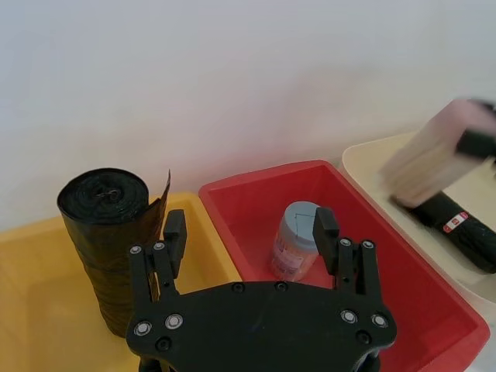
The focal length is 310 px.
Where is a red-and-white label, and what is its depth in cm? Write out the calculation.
Position in the image: (460, 217)
Edge pixels: (444, 231), (466, 213)
Size in pixels = √((466 − 444)² + (231 − 213)²) = 28 px
Real size ≈ 3.8 cm
Distance from the camera = focal length × real size ÷ size in pixels = 310 × 3.8 ÷ 28 = 42.1 cm
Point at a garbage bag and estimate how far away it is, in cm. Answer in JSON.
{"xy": [109, 216], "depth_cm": 16.3}
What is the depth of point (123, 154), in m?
0.305
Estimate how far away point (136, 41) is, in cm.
24.1
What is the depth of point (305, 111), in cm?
39.2
